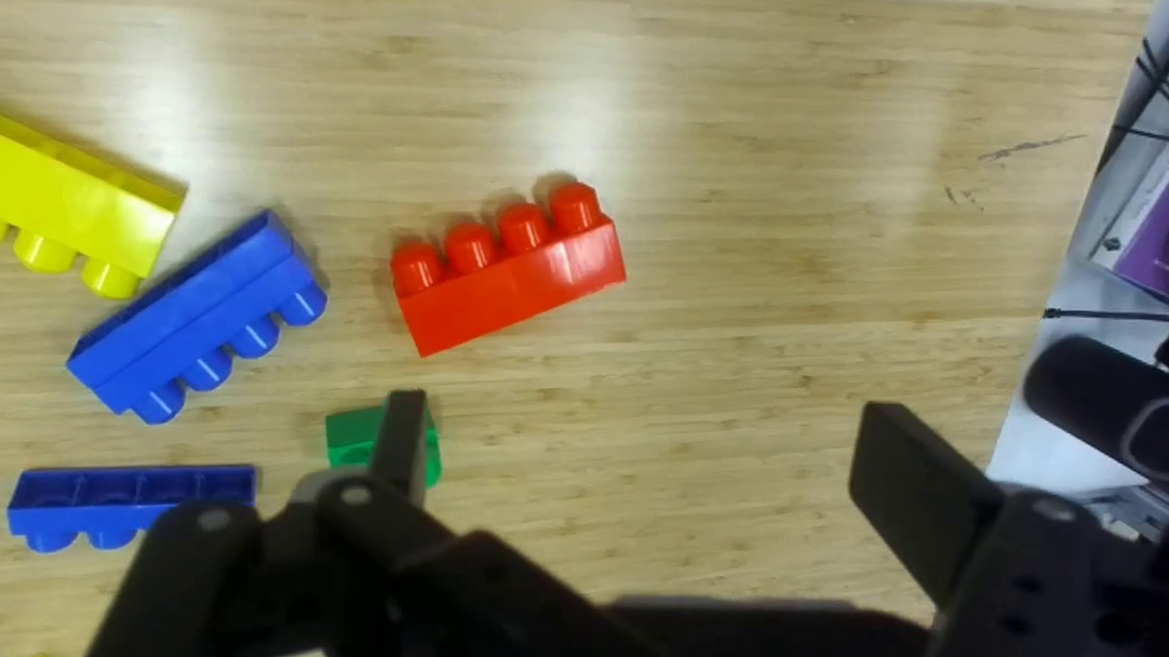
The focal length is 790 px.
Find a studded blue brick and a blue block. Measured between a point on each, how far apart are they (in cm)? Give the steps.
Studded blue brick: pixel (155, 353), depth ≈ 40.7 cm
Blue block: pixel (97, 501), depth ≈ 43.8 cm
Difference across the image ≈ 9.4 cm
Depth difference = 43.8 - 40.7 = 3.1 cm
Straight-line distance = sqrt(difference across the image^2 + depth difference^2) = sqrt(9.4^2 + 3.1^2) = 9.9 cm
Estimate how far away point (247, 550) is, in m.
0.102
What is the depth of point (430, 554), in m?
0.095
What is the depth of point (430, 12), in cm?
40.4
